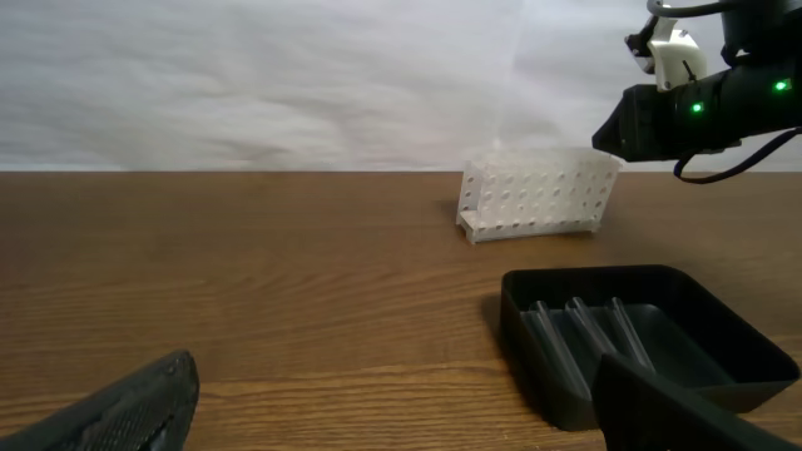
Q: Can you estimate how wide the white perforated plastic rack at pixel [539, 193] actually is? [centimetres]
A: 9.8 centimetres
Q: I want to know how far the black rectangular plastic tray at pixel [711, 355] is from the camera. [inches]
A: 13.4 inches
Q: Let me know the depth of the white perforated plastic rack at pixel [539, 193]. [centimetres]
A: 47.3 centimetres
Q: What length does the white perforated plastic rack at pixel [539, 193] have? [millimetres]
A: 186 millimetres
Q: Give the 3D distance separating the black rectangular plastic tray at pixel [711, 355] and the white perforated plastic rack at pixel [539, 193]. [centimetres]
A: 22.2 centimetres
